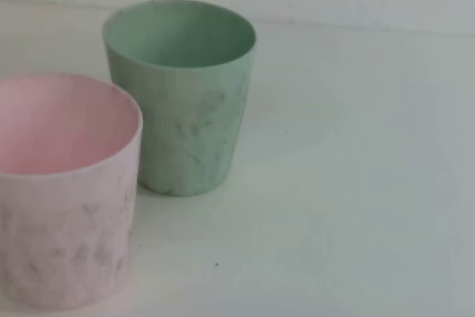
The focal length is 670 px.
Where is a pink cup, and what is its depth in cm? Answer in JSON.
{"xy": [42, 147], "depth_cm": 31.7}
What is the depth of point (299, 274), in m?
0.347
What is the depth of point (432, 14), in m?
0.588
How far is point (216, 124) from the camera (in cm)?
34.8
